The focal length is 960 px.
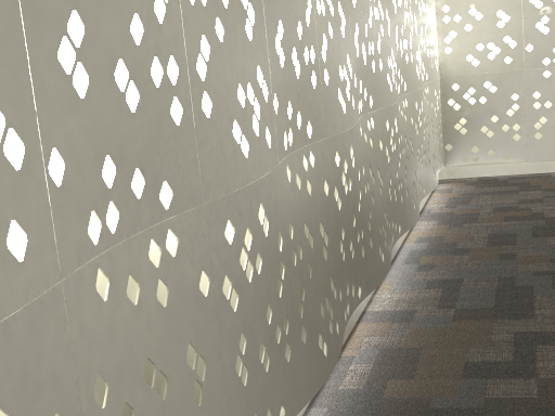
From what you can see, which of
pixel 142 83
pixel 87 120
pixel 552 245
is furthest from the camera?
pixel 552 245

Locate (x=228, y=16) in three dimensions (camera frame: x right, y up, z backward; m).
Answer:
(-0.10, 0.40, -2.07)

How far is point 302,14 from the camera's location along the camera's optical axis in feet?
9.03

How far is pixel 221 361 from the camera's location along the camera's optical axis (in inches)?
74.4

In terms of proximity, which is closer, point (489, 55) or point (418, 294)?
point (418, 294)

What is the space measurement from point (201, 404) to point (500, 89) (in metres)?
5.51

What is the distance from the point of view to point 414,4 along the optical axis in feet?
18.5

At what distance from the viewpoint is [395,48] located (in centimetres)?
468

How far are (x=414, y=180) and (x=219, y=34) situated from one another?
10.0 feet

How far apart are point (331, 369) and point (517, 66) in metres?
4.55

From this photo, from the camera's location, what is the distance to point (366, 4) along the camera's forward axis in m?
3.86

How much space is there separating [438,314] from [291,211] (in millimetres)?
1310

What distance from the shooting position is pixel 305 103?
9.14 feet

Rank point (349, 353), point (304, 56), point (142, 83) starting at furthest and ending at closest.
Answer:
point (349, 353) → point (304, 56) → point (142, 83)

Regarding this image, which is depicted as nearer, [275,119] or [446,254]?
[275,119]

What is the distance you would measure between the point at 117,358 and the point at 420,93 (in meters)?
4.25

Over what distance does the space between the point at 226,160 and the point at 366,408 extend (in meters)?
1.11

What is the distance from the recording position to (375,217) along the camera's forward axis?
3814 mm

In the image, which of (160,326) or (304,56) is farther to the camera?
(304,56)

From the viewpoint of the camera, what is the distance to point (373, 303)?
390 centimetres

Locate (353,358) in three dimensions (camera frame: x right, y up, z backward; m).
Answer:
(0.26, -0.51, -3.23)

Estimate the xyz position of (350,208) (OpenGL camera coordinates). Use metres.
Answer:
(0.25, 0.00, -3.30)

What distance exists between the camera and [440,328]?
3.46 meters
